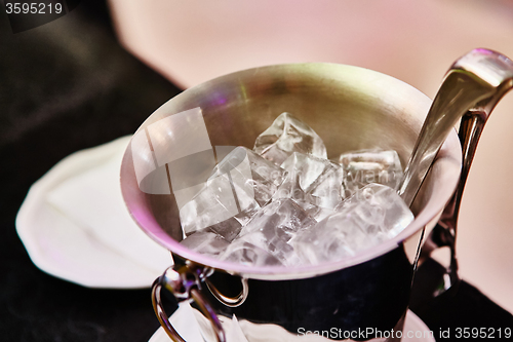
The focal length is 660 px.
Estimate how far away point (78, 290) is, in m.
0.43
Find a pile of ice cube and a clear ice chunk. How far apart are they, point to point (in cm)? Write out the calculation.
Pile of ice cube: at (294, 201), depth ~ 29.4 cm
Clear ice chunk: at (354, 226), depth ~ 26.2 cm
Difference in the image plane ~ 2.3 cm
Depth difference = 29.4 - 26.2 = 3.2 cm
Distance = sqrt(difference in the image plane**2 + depth difference**2) = sqrt(2.3**2 + 3.2**2) = 3.9 cm
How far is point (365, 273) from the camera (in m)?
0.25
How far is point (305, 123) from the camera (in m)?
0.32
